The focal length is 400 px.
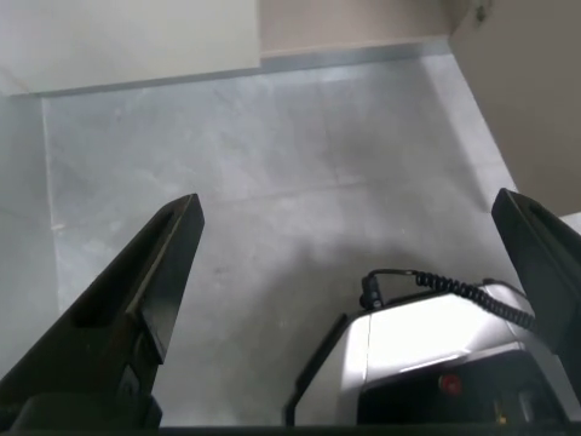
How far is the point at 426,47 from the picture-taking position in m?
0.784

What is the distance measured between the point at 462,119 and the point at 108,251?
0.787 meters

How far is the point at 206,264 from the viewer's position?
772 mm

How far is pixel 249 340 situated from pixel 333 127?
465mm

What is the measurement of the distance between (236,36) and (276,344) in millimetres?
544

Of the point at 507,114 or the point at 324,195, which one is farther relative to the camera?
the point at 324,195

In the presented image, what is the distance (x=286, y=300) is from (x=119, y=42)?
51.3cm

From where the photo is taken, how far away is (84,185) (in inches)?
30.88

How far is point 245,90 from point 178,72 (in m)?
0.170

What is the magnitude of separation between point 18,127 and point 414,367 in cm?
75.0

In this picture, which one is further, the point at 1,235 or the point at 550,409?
the point at 1,235

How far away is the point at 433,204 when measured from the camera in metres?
0.813

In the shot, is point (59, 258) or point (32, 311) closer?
point (32, 311)

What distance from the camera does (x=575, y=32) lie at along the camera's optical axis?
0.499m

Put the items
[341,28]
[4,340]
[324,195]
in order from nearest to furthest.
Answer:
[4,340] → [341,28] → [324,195]

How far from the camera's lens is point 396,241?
2.607 ft

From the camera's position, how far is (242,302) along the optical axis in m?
0.762

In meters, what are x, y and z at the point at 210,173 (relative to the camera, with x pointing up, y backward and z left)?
(0.090, -0.807, 0.162)

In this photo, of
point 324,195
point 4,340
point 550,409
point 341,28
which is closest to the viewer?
point 550,409

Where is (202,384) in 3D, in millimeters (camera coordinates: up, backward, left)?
(-306, -731, 162)

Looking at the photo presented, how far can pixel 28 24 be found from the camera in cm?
53.7

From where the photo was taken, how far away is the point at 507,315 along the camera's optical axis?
53.5 centimetres

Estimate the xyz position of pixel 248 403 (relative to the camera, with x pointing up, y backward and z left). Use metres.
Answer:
(-0.342, -0.727, 0.078)
